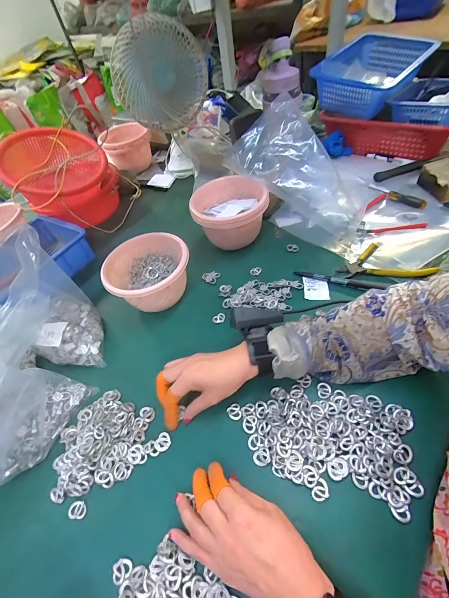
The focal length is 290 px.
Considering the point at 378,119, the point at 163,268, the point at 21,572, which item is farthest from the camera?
the point at 378,119

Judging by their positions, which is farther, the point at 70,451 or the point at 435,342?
the point at 70,451

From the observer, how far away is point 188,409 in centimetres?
38.7

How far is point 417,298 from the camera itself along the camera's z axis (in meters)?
0.337

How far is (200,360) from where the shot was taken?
383 millimetres

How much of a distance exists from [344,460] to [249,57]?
2618 millimetres

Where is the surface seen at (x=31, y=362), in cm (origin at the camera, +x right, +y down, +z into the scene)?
(-31.6, 10.5, 47.6)

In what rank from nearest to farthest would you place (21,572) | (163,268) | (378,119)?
(21,572) < (163,268) < (378,119)

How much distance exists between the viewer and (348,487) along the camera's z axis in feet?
1.055

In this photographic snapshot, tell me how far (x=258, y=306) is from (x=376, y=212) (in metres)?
0.341

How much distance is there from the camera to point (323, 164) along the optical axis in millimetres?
559

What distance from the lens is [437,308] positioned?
31.5 centimetres

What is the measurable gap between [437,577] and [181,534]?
0.807 feet

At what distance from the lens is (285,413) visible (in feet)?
1.215

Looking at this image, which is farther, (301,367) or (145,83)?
(145,83)

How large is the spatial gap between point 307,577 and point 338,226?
1.763 feet

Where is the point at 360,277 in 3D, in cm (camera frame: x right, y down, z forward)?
(23.4, -3.7, 51.1)

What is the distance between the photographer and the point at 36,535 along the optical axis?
0.336 m

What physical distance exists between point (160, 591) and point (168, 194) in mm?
778

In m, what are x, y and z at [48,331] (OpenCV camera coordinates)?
(-0.298, 0.056, 0.493)

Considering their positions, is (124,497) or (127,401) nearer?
(124,497)

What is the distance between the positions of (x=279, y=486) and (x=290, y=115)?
600 millimetres

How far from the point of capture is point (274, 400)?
39.2cm
